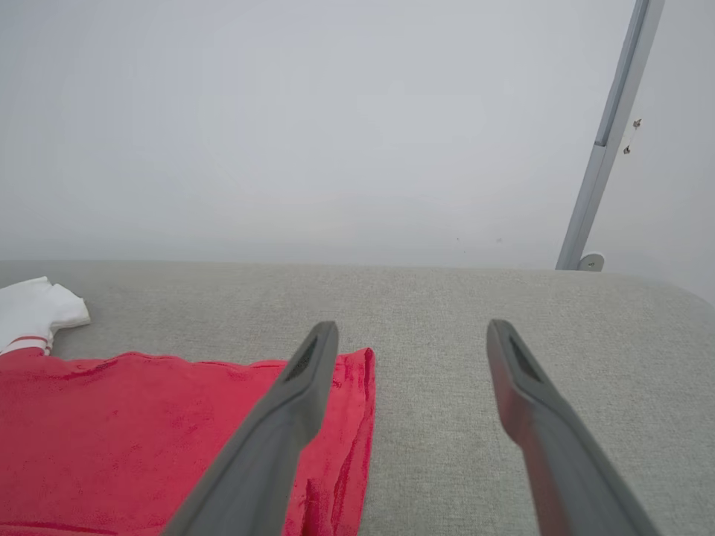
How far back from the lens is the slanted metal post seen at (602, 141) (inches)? 19.4 in
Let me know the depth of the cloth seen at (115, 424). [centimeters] 27.4 cm
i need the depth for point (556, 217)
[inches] 21.3 in
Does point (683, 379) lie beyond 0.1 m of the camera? yep
